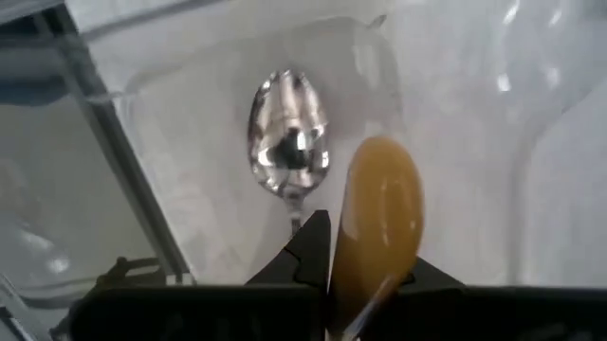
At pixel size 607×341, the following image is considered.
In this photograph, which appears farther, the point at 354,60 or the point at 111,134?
the point at 111,134

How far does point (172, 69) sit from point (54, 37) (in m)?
0.061

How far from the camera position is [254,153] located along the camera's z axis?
0.156 meters

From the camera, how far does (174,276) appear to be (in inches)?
8.40

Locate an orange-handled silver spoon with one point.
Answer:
(380,223)

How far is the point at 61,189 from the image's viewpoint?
0.625 feet

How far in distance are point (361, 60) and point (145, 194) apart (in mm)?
149

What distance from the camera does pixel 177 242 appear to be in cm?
20.2

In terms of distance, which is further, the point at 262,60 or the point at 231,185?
the point at 231,185

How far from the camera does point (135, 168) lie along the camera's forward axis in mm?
182

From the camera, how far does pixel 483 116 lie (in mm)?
161

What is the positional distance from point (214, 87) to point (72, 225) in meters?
0.139

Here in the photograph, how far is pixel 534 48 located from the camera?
0.147 meters

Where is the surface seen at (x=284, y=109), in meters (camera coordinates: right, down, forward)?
(-0.011, -0.031, 0.150)

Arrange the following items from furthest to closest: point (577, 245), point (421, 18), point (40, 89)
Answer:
point (577, 245) > point (40, 89) > point (421, 18)

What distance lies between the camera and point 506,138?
0.165m

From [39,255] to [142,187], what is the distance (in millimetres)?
103

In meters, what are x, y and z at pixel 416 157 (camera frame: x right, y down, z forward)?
(0.061, -0.008, 0.171)
